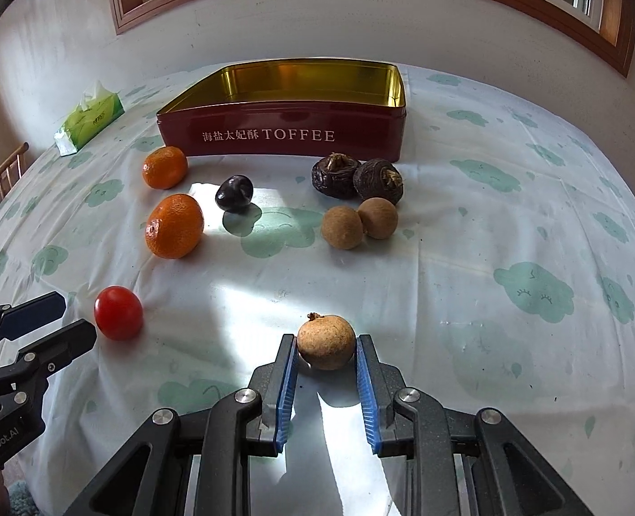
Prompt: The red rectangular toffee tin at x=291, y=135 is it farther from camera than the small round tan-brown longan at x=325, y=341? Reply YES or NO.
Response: YES

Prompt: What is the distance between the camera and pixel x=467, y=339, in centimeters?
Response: 12.4 centimeters

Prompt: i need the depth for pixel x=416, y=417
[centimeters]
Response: 6.4 centimeters

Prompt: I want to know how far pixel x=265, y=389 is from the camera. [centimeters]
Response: 7.9 centimeters

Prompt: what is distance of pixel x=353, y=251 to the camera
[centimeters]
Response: 16.2 centimeters

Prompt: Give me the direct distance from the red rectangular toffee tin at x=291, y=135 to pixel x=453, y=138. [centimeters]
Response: 17.1 centimeters

